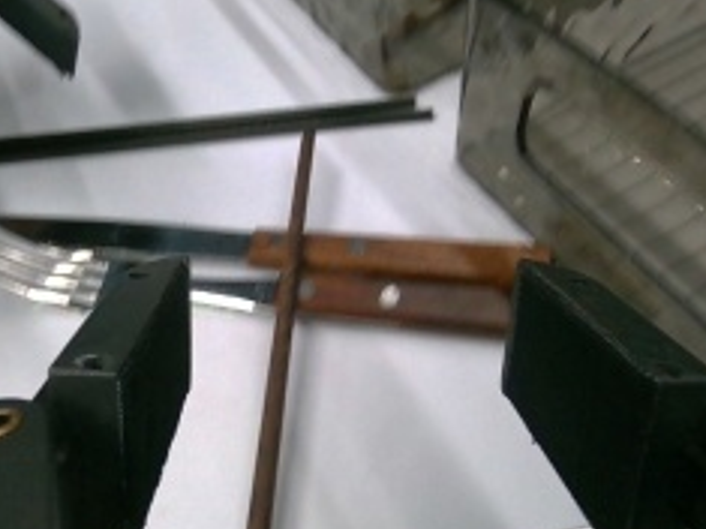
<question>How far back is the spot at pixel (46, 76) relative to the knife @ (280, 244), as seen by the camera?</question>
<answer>Around 0.076 metres, I think.</answer>
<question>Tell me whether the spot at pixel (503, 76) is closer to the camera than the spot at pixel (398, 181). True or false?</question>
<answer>True.</answer>
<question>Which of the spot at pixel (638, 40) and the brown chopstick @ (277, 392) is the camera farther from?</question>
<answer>It would be the spot at pixel (638, 40).</answer>
